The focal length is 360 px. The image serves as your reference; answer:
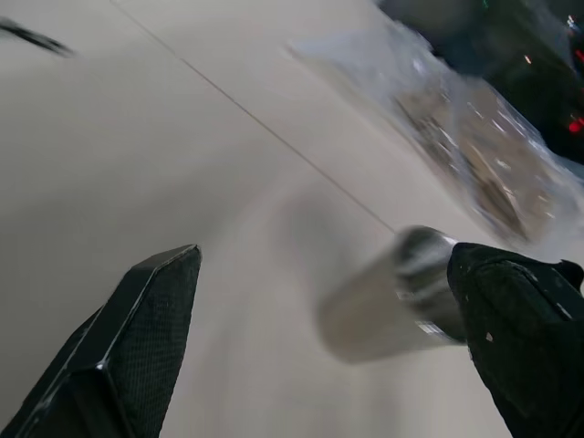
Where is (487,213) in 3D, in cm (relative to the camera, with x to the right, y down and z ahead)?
(21.9, -0.6, 39.3)

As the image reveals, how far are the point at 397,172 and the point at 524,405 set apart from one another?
1.067ft

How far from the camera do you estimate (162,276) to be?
0.244 feet

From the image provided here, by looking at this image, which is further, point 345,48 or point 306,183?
point 345,48

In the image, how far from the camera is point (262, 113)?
0.310 meters

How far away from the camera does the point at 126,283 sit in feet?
0.231

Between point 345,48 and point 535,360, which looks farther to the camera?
point 345,48

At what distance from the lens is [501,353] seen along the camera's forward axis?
7.3 centimetres

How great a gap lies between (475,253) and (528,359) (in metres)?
0.029

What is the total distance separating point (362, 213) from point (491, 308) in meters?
0.233

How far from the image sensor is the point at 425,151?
0.399 meters

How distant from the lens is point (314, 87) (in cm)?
37.5

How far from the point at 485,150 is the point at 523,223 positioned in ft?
0.322

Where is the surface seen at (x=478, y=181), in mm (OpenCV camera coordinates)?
(210, -42, 395)

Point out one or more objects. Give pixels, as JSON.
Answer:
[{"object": "small shiny silver steel cup", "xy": [388, 296]}]

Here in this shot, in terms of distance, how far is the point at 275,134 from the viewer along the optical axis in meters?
0.305

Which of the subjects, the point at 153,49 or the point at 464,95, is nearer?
the point at 153,49

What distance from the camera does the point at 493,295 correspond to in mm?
74
